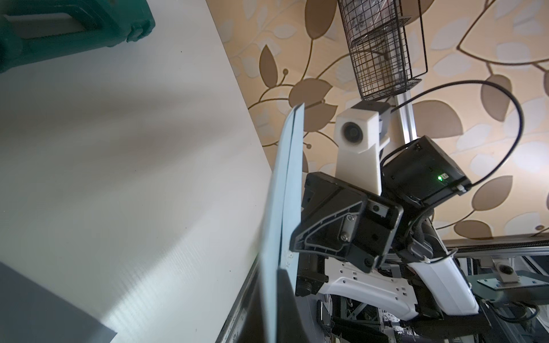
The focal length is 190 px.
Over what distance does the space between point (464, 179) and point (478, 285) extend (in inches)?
24.04

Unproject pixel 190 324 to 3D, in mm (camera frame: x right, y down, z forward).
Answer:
(-125, 215, 286)

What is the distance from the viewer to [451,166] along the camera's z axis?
22.4 centimetres

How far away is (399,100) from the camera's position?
502mm

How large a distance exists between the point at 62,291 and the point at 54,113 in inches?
6.66

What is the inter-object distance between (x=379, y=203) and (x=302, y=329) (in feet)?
0.557

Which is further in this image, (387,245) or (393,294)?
(393,294)

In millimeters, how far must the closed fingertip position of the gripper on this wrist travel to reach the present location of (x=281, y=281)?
15

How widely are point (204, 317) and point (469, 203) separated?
0.743 m

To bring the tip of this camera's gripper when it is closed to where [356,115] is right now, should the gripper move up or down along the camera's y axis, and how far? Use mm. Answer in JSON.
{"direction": "up", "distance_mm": 100}

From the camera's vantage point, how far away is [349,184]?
0.222m

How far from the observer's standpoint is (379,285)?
39.9 cm

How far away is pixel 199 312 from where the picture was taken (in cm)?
30.2

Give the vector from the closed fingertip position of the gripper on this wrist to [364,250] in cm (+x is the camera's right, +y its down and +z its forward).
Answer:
(9.4, 2.7, 10.3)

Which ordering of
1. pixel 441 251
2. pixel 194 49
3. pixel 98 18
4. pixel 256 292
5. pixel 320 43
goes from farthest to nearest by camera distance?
pixel 320 43
pixel 194 49
pixel 441 251
pixel 98 18
pixel 256 292

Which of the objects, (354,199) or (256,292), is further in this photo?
(354,199)

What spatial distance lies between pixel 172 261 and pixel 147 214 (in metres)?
0.075

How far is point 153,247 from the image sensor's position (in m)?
0.261

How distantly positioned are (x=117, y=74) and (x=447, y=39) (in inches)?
26.27

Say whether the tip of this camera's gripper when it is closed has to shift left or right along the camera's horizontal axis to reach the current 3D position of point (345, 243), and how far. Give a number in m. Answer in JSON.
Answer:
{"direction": "right", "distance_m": 0.075}

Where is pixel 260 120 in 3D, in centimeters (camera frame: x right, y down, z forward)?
(-4.8, -16.5, 66.6)

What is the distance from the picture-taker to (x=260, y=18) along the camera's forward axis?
55.1 cm

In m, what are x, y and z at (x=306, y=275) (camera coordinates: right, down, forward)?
(0.067, 0.204, 0.400)

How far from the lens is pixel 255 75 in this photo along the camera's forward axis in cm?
61.6

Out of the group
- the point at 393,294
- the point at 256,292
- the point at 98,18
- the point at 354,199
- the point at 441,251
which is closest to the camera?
the point at 256,292

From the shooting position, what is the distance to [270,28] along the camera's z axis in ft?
1.815

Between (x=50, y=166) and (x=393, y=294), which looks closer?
(x=50, y=166)
